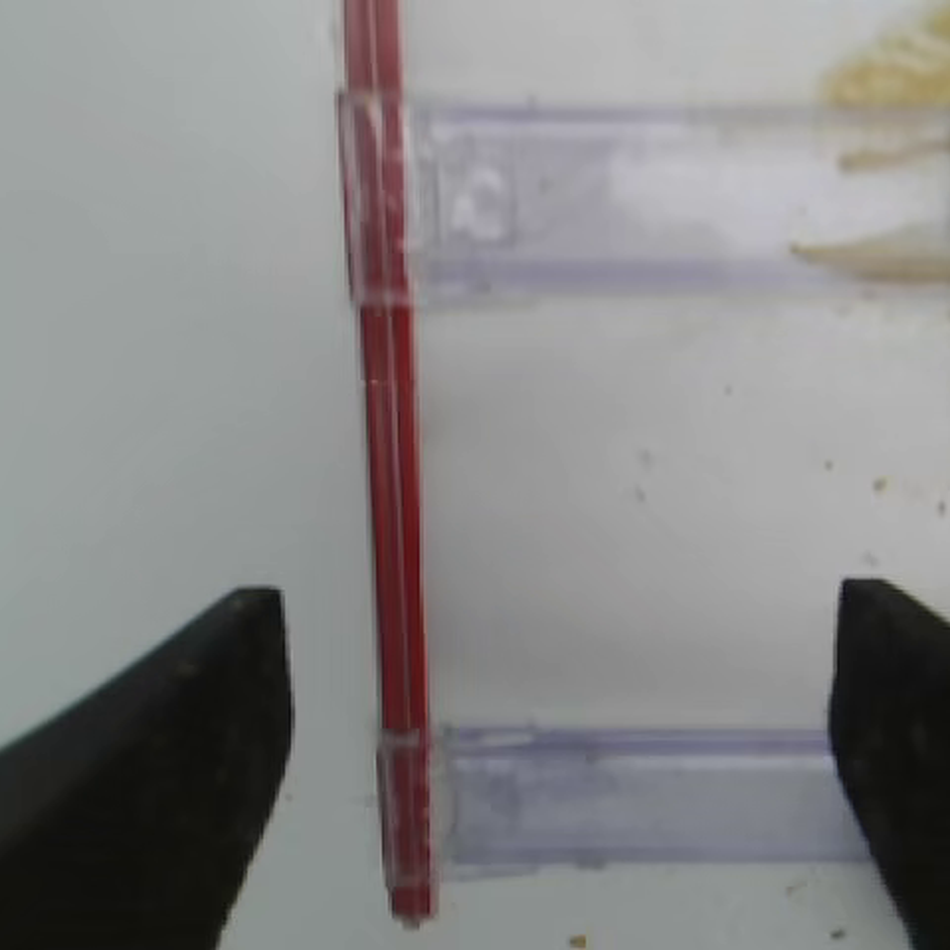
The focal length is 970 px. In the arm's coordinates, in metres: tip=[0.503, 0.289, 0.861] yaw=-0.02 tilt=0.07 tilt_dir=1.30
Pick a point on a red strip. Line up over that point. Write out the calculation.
Red strip: pixel (402, 770)
Where the gripper would land: (549, 431)
Gap right in the image ≈ -0.035 m
Gap up in the image ≈ -0.087 m
Image right, in the arm's axes = (cos(yaw), sin(yaw)) = (cos(-0.02), sin(-0.02)) = (1.000, -0.020)
Image up, in the arm's axes = (-sin(yaw), cos(yaw)) = (0.020, 1.000)
Move = gap right * image right + gap up * image up = -0.035 * (1.000, -0.020) + (-0.087) * (0.020, 1.000) = (-0.037, -0.086) m
Goal = tip + move = (0.503, 0.289) + (-0.037, -0.086) = (0.466, 0.203) m
Distance to move = sqrt((-0.037)^2 + (-0.086)^2) = 0.094 m
Lined up already (within 0.02 m)? 0.094 >= 0.02, so no
